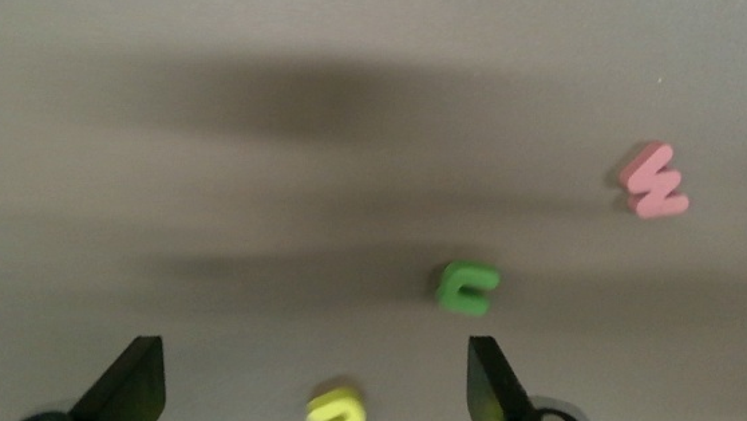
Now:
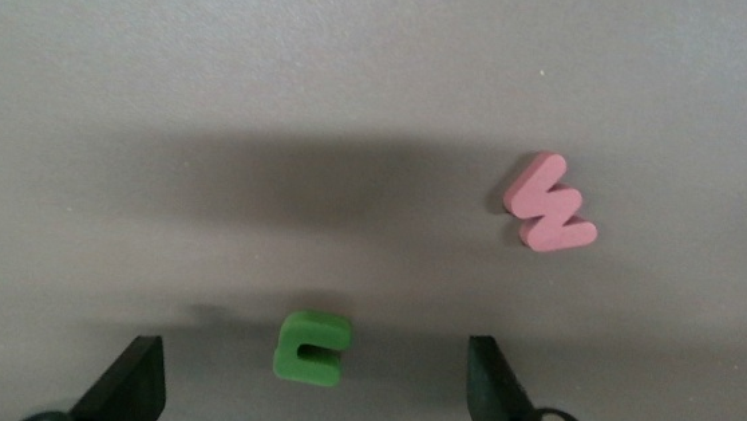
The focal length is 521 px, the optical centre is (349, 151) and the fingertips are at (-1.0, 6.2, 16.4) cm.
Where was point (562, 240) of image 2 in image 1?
[662, 209]
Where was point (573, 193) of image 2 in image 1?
[675, 174]
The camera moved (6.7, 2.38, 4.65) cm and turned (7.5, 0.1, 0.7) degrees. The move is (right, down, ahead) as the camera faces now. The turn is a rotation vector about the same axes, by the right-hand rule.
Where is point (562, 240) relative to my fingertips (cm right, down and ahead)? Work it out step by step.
Match in image 1: (662, 209)
Lens distortion: small
Without the rotation = (662, 209) rotated by (-7.5, -0.1, -0.7) degrees = (669, 275)
Shift in x = 669 - 562 = 107 px
Pixels from centre = 669 - 349 = 320 px
Depth = (focal length × move right - pixels from centre × move ahead) / shift = (521 × 6.7 - 320 × 4.65) / 107 = (3490.7 - 1488) / 107 = 2002.7 / 107 = 18.7 cm
Right of the camera = (x - centre x) × depth / focal length = (562 - 349) × 18.7 / 521 = 7.6 cm
Down from the camera = (y - centre y) × depth / focal length = (240 - 151) × 18.7 / 521 = 3.2 cm
From the fingertips = (right, down, depth) - fingertips = (7.6, 3.2, 18.7) - (-1.0, 6.2, 16.4) = (8.6, -3.0, 2.3) cm
Between the fingers? no
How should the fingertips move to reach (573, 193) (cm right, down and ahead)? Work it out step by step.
Match in image 1: (675, 174)
Lens distortion: small
Without the rotation = (675, 174) rotated by (-7.5, -0.1, -0.7) degrees = (679, 239)
Shift in x = 679 - 573 = 106 px
Pixels from centre = 679 - 349 = 330 px
Depth = (focal length × move right - pixels from centre × move ahead) / shift = (521 × 6.7 - 330 × 4.65) / 106 = (3490.7 - 1534.5) / 106 = 1956.2 / 106 = 18.5 cm
Right of the camera = (x - centre x) × depth / focal length = (573 - 349) × 18.5 / 521 = 8.0 cm
Down from the camera = (y - centre y) × depth / focal length = (193 - 151) × 18.5 / 521 = 1.5 cm
From the fingertips = (right, down, depth) - fingertips = (8.0, 1.5, 18.5) - (-1.0, 6.2, 16.4) = (9.0, -4.7, 2.1) cm
Between the fingers? no
